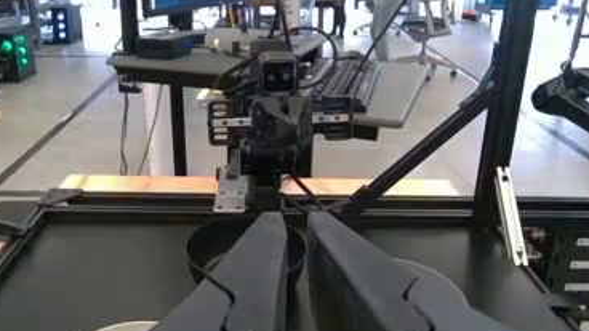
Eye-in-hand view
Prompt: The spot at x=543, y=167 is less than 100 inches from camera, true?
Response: No

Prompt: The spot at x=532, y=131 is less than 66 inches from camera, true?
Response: No

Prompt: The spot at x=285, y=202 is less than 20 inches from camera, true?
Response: No

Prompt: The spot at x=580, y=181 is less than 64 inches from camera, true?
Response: No

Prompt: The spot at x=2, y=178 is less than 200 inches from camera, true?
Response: Yes

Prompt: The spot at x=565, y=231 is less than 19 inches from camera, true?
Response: No

